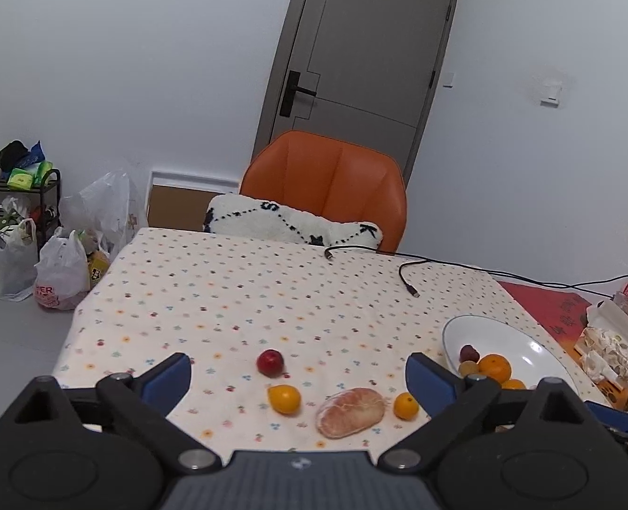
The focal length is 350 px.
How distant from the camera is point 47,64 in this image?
1189 millimetres

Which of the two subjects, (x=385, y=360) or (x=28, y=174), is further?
(x=28, y=174)

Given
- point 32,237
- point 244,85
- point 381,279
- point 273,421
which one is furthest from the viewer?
point 244,85

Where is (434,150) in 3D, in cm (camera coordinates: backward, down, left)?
(-175.9, -57.0, -65.3)

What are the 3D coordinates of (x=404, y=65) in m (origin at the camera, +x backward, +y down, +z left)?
(-1.678, -1.043, -0.502)

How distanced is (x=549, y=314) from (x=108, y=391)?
81.6 cm

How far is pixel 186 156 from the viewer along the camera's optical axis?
5.375ft

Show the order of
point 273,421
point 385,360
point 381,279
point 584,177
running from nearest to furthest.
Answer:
1. point 273,421
2. point 385,360
3. point 381,279
4. point 584,177

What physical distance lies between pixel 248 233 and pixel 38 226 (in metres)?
1.259

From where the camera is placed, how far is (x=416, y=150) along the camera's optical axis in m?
1.914

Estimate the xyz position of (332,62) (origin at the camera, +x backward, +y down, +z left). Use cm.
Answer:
(-159.4, -98.2, -10.2)

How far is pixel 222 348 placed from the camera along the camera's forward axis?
0.327m

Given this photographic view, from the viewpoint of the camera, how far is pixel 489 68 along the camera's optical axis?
1348 mm

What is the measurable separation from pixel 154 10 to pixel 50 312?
4.905 ft

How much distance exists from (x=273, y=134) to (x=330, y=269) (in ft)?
4.320

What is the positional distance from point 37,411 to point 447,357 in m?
0.355

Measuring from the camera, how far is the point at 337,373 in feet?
1.110

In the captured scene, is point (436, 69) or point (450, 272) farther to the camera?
point (436, 69)

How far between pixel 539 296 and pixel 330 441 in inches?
28.48

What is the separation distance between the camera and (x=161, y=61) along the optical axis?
1.392m

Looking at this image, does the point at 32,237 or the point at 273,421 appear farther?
the point at 32,237

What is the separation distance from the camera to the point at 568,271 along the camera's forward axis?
95.9cm

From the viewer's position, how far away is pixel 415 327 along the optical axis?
1.499 ft
